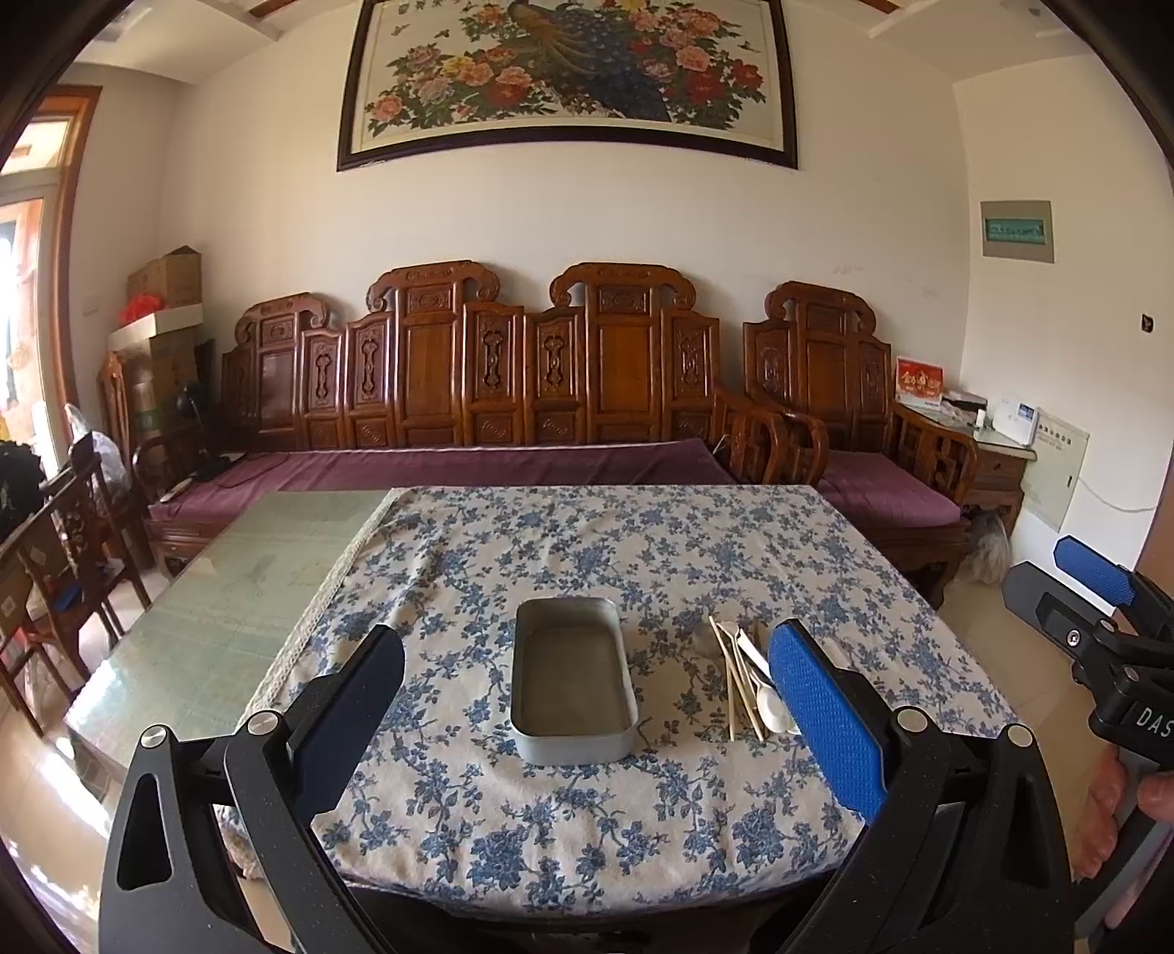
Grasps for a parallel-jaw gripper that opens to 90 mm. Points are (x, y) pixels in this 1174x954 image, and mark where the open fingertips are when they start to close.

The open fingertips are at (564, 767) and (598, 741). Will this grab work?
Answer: No

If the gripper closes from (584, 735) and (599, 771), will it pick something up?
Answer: Yes

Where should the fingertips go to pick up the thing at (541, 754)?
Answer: [[577, 732], [594, 776]]

